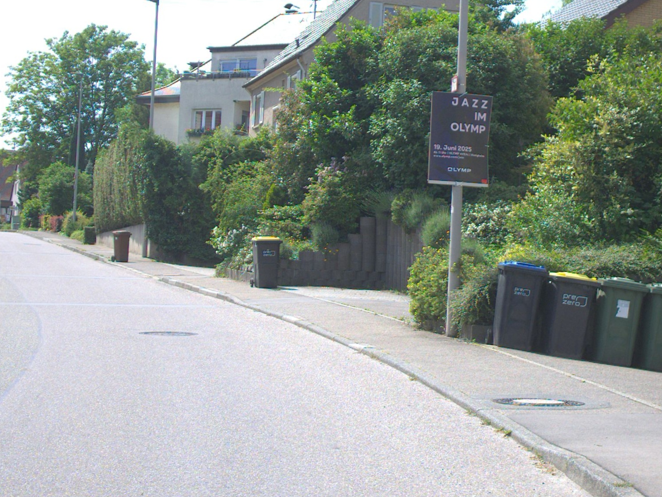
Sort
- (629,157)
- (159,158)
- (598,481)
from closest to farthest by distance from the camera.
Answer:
(598,481) < (629,157) < (159,158)

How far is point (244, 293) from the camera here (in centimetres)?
3082

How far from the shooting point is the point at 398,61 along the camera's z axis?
33.3 metres

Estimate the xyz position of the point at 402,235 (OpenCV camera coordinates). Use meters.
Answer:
(1.58, -0.27, 33.66)

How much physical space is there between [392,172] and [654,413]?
2104 centimetres

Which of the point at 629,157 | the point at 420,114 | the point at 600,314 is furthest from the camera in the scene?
the point at 420,114

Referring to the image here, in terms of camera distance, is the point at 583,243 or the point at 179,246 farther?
the point at 179,246

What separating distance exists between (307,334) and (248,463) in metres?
11.6

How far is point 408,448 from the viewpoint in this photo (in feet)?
35.5

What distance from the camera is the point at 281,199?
36146 millimetres

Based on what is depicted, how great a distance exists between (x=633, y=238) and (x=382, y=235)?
45.0 ft

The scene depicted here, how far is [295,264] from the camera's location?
3337 centimetres

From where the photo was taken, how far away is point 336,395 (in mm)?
14224

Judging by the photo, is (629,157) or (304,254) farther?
(304,254)

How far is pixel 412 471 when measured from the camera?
9.87 metres

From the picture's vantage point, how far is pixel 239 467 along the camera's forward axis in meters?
10.0

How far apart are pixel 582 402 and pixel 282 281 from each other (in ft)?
61.6

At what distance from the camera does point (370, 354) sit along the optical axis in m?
18.6

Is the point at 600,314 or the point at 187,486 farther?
the point at 600,314

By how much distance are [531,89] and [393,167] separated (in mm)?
3446

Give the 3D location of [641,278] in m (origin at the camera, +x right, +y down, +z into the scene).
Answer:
(3.96, 0.38, 19.30)

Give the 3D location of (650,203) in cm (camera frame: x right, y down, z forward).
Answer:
(432, -60, 2046)

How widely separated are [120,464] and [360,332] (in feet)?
38.9
